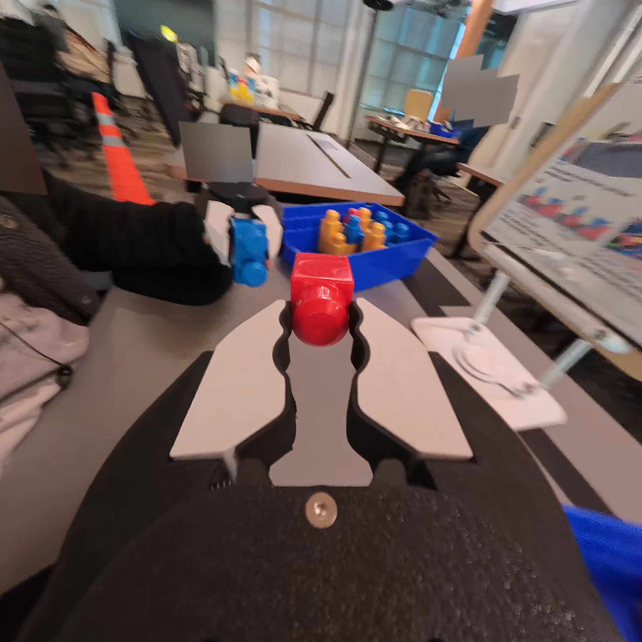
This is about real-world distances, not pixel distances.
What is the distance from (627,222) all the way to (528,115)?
550.5 cm

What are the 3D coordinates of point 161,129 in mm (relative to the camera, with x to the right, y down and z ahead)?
(-2562, -3084, 4332)

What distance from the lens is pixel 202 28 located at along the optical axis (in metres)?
4.220

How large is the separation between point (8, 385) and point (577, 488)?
0.613m

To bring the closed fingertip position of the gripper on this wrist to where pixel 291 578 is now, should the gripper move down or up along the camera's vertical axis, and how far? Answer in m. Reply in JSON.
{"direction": "down", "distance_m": 0.049}

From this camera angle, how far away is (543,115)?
400.5cm

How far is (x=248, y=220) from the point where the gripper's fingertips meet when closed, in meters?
0.185

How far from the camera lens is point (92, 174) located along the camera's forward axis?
2608 mm

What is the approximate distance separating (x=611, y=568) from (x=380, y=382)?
0.336 m

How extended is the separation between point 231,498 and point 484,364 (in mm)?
481

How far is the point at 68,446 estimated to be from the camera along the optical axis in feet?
0.849

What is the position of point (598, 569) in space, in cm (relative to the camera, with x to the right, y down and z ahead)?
(24.3, 21.9, 23.7)

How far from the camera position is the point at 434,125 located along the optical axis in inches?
120.40

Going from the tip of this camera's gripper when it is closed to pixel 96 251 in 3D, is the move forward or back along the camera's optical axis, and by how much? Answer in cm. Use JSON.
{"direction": "forward", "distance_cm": 27.3}

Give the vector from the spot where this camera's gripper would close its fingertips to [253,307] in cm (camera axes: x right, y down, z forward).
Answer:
(-11.6, -1.5, 31.7)

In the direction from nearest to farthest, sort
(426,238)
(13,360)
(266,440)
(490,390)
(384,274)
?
(266,440), (13,360), (490,390), (384,274), (426,238)

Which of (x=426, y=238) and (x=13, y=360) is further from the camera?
(x=426, y=238)

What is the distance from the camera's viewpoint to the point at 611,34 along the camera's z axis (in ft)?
11.410

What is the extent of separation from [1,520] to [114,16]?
6.554 meters

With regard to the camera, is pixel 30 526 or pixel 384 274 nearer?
pixel 30 526

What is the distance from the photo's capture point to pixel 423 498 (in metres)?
0.051

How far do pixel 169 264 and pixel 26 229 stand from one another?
16.2 centimetres

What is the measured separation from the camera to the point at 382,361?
8.9 centimetres

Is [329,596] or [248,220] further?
[248,220]

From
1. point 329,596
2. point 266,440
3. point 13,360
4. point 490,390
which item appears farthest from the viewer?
point 490,390

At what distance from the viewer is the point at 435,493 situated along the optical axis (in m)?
0.052

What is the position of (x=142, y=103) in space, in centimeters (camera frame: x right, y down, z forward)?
(-305.4, -371.1, 460.3)
